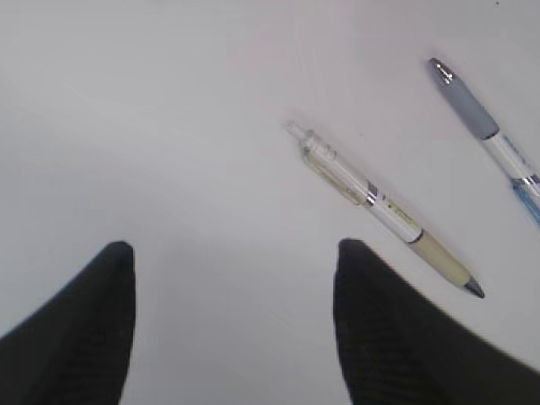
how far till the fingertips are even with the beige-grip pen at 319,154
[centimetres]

16.5cm

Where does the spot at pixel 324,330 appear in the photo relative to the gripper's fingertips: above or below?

below

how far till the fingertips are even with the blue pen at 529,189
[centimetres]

18.1cm

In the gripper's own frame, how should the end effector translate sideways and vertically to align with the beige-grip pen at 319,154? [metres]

right by 0.047m, then down by 0.039m

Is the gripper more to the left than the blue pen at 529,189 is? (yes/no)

yes

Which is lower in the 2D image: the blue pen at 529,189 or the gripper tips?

the gripper tips

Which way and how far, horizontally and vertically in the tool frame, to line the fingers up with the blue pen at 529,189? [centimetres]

right by 17.4cm, then down by 6.6cm

